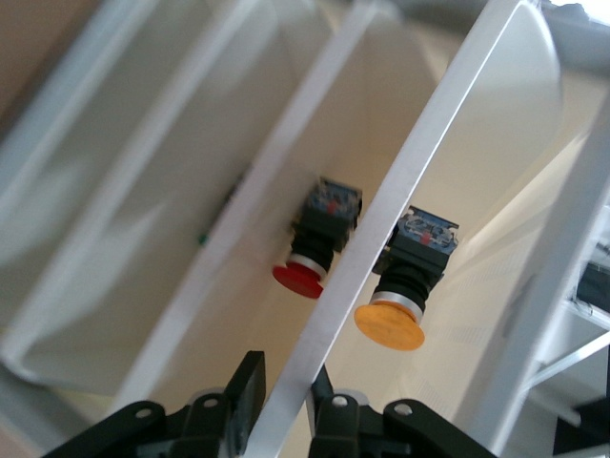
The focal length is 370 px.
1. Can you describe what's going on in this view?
A black two-fingered gripper is reaching toward a pale bin split into slanted compartments by dividers. Push buttons with black bodies and colored mushroom-shaped caps sit in some of the compartments, and the picture is a little blurry.
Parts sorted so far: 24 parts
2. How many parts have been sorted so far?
So far, 24 parts have been sorted.
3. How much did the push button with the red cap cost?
The photo can't tell me what it cost.
4. In this picture, how far from the camera is the spot at (x=54, y=132), in centimeters? No need to be exact.
21 cm
